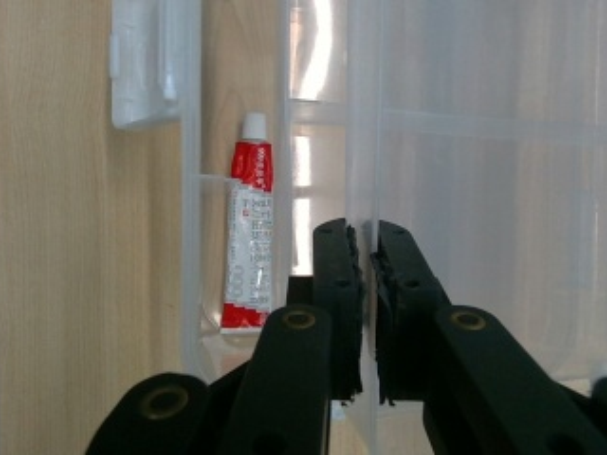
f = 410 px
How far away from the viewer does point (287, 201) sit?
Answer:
272 mm
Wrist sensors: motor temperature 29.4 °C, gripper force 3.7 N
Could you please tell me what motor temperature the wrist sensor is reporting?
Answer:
29.4 °C
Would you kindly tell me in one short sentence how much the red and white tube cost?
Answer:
I'm sorry, but I can't tell the tube's price from a photo.
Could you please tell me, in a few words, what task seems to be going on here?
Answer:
Opening or closing a clear plastic box
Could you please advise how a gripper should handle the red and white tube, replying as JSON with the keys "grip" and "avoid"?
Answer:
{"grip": "hold gently across the body", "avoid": "squeezing hard, which could force out any contents"}
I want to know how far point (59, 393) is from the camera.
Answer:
242 mm
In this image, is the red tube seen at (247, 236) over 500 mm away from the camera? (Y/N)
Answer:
N
